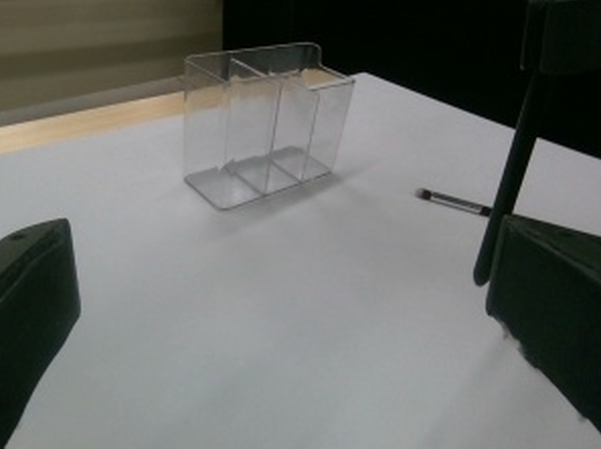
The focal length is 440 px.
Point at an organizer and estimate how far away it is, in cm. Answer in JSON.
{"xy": [266, 120], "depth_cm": 30.6}
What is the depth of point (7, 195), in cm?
32.2
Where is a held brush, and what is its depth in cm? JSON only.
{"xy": [512, 176], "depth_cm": 16.5}
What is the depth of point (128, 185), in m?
0.349
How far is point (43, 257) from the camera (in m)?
0.075
